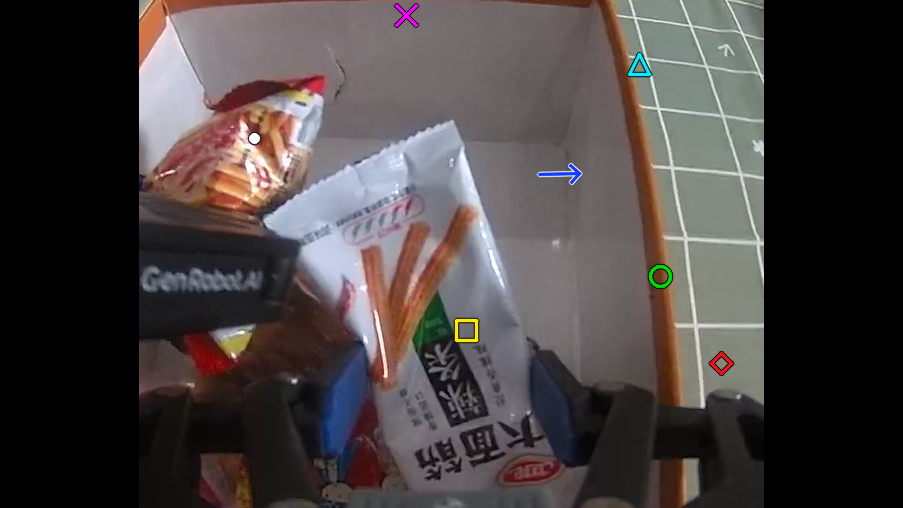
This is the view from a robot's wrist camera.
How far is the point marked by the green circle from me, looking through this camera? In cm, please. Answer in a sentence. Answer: The range from the camera to the point marked by the green circle is 13.7 centimeters.
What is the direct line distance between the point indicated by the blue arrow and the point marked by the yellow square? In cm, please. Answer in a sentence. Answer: The point marked by the yellow square lies at a distance from the point indicated by the blue arrow of about 14.8 centimeters.
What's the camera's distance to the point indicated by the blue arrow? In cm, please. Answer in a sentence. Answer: The point indicated by the blue arrow appears at a camera distance of 26.2 centimeters.
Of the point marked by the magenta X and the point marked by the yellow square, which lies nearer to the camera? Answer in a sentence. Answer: Of the point marked by the yellow square and the point marked by the magenta X, the one nearer the lens is the point marked by the yellow square.
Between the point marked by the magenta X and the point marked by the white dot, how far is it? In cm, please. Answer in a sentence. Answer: The point marked by the white dot and the point marked by the magenta X sit about 11.5 centimeters from each other.
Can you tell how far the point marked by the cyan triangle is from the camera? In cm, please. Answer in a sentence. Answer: From the look of it, the point marked by the cyan triangle is 34.2 centimeters from the camera.
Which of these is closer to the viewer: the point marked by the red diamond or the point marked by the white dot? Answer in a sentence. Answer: Between the point marked by the red diamond and the point marked by the white dot, the one more in the foreground is the point marked by the white dot.
